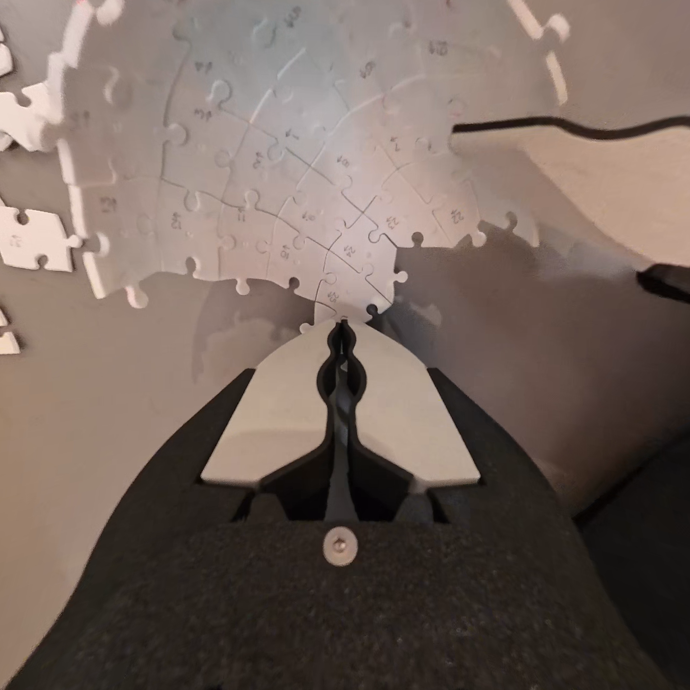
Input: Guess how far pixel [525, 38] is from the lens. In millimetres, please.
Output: 61
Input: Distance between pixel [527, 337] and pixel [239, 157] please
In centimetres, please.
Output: 15.9
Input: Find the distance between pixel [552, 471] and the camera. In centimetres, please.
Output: 16.0
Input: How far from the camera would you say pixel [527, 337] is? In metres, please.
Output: 0.158
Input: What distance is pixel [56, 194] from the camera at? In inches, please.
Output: 5.3
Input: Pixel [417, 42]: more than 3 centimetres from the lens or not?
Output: yes
